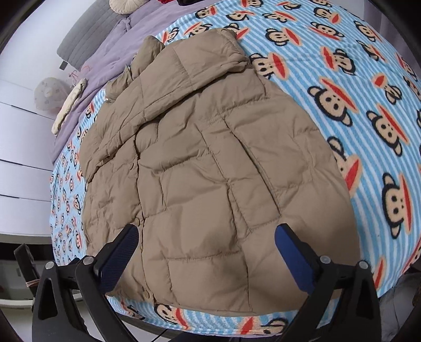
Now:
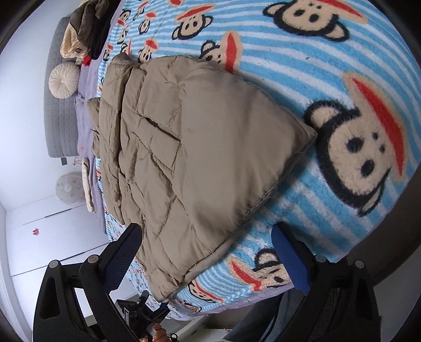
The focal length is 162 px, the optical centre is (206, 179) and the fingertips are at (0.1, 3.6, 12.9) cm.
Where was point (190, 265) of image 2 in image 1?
[199, 307]
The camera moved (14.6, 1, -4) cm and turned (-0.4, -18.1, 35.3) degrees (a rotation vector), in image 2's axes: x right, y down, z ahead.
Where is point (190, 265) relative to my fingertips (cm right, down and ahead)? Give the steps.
Match in image 1: (199, 307)
Lens distortion: too large to triangulate
Estimated depth ≈ 16.3 cm
Right of the camera ≈ -1.7 cm
Down from the camera ≈ 9.6 cm
Offset = (right, down, depth) − fingertips = (-1.7, 9.6, 16.3) − (0.1, 3.6, 12.9) = (-1.8, 6.0, 3.4) cm
If I closed now, would that point be between the fingertips? no
